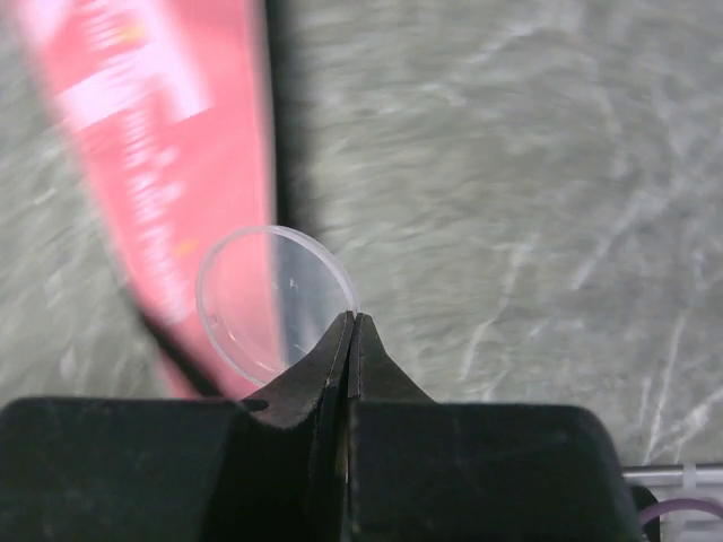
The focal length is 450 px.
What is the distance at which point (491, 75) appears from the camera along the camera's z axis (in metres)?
0.305

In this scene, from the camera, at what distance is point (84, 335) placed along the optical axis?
0.365 m

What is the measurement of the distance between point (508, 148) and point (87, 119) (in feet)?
0.983

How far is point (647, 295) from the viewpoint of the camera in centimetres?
31.3

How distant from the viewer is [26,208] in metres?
0.356

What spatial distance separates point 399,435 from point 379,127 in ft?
1.009

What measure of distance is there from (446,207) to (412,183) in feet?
0.098

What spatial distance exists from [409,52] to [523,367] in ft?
0.793

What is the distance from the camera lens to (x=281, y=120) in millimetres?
324

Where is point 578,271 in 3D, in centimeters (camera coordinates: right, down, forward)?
(14.9, 0.2, 31.6)

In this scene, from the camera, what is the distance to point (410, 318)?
33.3 centimetres

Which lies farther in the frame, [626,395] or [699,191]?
[626,395]

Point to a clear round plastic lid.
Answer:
[271,303]

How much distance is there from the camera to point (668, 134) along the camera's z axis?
29.8cm

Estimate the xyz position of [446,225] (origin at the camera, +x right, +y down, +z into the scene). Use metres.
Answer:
(0.055, -0.032, 0.321)

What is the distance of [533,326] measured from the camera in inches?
12.77

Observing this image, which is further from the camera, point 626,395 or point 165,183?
point 626,395
